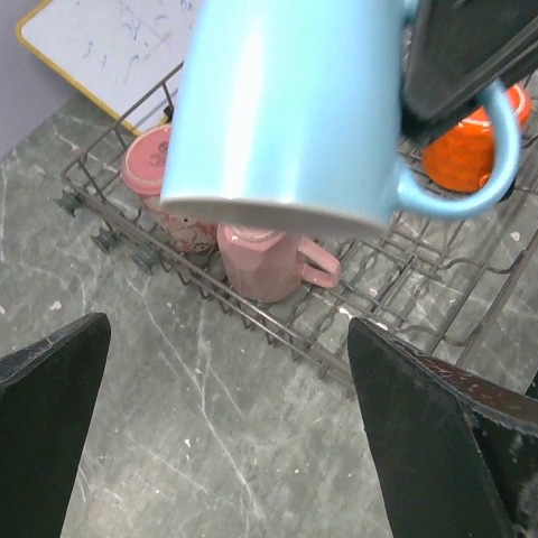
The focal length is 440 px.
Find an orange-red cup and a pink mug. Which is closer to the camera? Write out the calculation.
Orange-red cup: pixel (457, 161), depth ≈ 44.0 cm
Pink mug: pixel (266, 263), depth ≈ 37.0 cm
Comparison: 37.0 < 44.0
Closer: pink mug
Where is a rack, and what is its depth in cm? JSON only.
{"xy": [435, 280], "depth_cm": 44.0}
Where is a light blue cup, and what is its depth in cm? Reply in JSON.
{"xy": [288, 122], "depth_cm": 13.0}
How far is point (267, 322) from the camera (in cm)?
45.0
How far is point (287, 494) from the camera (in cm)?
37.1
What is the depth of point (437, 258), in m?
0.451
